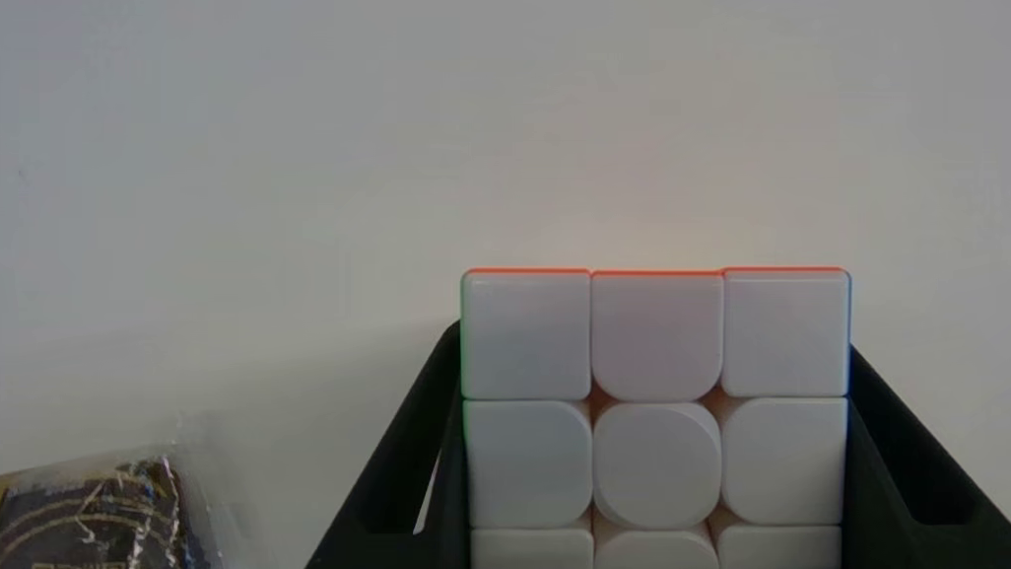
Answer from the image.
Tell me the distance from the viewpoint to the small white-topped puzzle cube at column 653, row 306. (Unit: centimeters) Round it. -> 10 cm
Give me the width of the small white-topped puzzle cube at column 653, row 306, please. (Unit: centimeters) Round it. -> 2 cm
